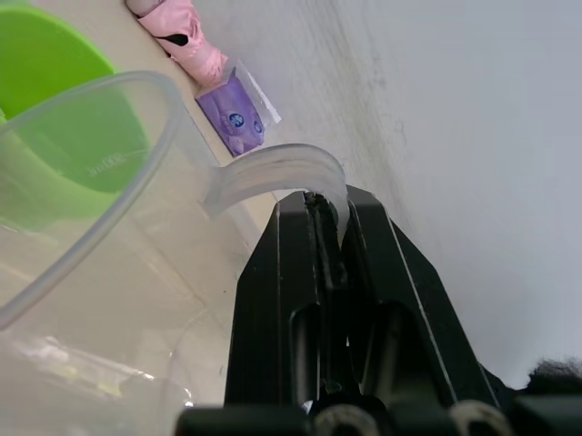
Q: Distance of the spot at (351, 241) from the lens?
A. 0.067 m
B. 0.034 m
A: A.
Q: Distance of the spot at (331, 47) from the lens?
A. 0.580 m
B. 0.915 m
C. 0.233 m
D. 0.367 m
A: A.
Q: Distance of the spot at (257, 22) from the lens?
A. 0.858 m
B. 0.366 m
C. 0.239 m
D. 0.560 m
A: D.
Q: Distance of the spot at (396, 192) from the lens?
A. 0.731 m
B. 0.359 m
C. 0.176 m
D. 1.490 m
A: A.
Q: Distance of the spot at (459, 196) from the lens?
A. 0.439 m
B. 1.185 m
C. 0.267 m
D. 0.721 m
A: D.
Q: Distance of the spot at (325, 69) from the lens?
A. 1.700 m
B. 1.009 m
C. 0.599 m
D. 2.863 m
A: C.
